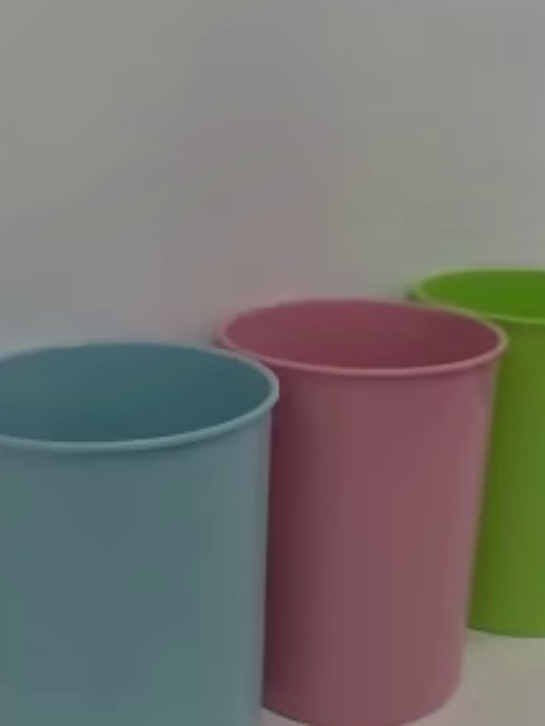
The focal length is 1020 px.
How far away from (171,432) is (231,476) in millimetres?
118

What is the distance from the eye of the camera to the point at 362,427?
0.527 metres

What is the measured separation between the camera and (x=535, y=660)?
0.665 m

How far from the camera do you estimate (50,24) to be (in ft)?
1.700

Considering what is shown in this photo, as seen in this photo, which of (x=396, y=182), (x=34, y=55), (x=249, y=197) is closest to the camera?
(x=34, y=55)

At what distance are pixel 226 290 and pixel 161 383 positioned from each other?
9.1 centimetres

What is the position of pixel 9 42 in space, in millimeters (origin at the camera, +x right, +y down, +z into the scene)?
(-130, -157, 507)

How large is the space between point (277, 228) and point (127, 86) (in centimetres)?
13.5

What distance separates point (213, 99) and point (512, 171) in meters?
0.279

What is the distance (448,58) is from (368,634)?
1.269ft

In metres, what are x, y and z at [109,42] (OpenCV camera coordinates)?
(-0.086, -0.167, 0.541)

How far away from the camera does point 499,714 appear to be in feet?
1.991

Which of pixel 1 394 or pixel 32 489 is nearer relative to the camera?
pixel 32 489

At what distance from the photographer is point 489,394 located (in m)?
0.566

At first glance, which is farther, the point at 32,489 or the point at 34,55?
the point at 34,55

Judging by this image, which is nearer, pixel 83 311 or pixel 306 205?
pixel 83 311

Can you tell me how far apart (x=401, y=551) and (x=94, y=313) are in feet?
0.708

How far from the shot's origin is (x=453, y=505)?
565 millimetres

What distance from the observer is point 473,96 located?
28.61 inches

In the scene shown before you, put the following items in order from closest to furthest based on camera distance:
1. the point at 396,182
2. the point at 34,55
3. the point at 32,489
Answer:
the point at 32,489, the point at 34,55, the point at 396,182

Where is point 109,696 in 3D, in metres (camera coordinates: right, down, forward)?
(-0.075, 0.154, 0.455)

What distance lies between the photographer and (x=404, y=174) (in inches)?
27.53

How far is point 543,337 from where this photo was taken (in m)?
0.626
